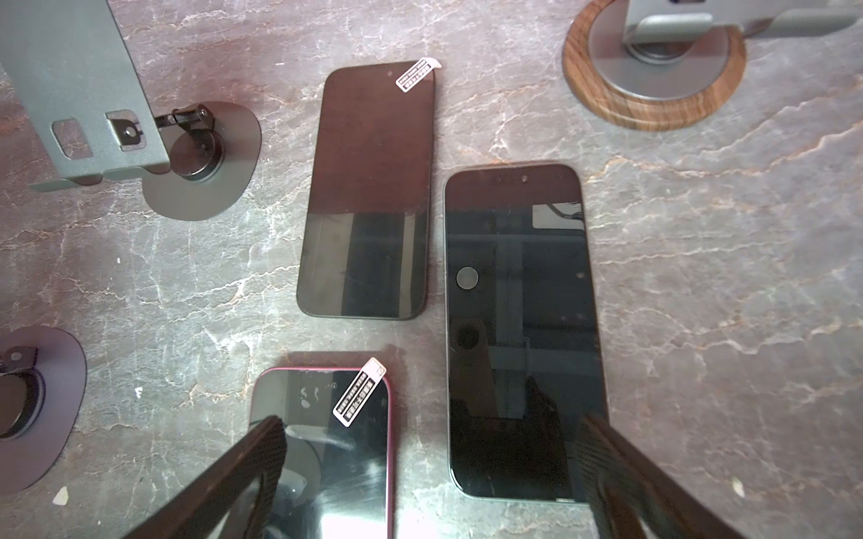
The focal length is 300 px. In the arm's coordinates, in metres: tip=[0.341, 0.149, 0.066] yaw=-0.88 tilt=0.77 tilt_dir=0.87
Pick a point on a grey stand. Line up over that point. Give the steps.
Grey stand: pixel (112, 148)
Spot straight below the gripper: (442, 407)
Offset right in the image ≈ -0.151 m
Offset up in the image ≈ 0.113 m
Image right, in the arm's axes = (cos(yaw), sin(yaw)) = (cos(-0.88), sin(-0.88)) = (0.637, -0.771)
Image up, in the arm's axes = (-sin(yaw), cos(yaw)) = (0.771, 0.637)
Move = offset right * image right + offset up * image up = -0.151 * (0.637, -0.771) + 0.113 * (0.771, 0.637) = (-0.009, 0.188) m
Goal = tip + move = (0.341, 0.149) + (-0.009, 0.188) = (0.332, 0.337) m
Length of the move = sqrt((-0.009)^2 + 0.188^2) = 0.188 m
Lined up already (within 0.02 m)? 0.188 >= 0.02, so no
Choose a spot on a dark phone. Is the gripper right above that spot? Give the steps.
Dark phone: pixel (522, 332)
Spot straight below the gripper: (442, 407)
Offset right in the image ≈ 0.040 m
Offset up in the image ≈ 0.032 m
Image right, in the arm's axes = (cos(yaw), sin(yaw)) = (cos(-0.88), sin(-0.88)) = (0.637, -0.771)
Image up, in the arm's axes = (-sin(yaw), cos(yaw)) = (0.771, 0.637)
Move = offset right * image right + offset up * image up = 0.040 * (0.637, -0.771) + 0.032 * (0.771, 0.637) = (0.050, -0.010) m
Goal = tip + move = (0.341, 0.149) + (0.050, -0.010) = (0.391, 0.139) m
Length of the move = sqrt(0.050^2 + (-0.010)^2) = 0.051 m
Lined up (within 0.02 m)? 0.051 >= 0.02, so no
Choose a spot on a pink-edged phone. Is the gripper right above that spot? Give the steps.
Pink-edged phone: pixel (331, 502)
Spot straight below the gripper: (442, 407)
Offset right in the image ≈ -0.051 m
Offset up in the image ≈ -0.036 m
Image right, in the arm's axes = (cos(yaw), sin(yaw)) = (cos(-0.88), sin(-0.88)) = (0.637, -0.771)
Image up, in the arm's axes = (-sin(yaw), cos(yaw)) = (0.771, 0.637)
Move = offset right * image right + offset up * image up = -0.051 * (0.637, -0.771) + (-0.036) * (0.771, 0.637) = (-0.060, 0.016) m
Goal = tip + move = (0.341, 0.149) + (-0.060, 0.016) = (0.281, 0.165) m
Length of the move = sqrt((-0.060)^2 + 0.016^2) = 0.062 m
Lined up (within 0.02 m)? 0.062 >= 0.02, so no
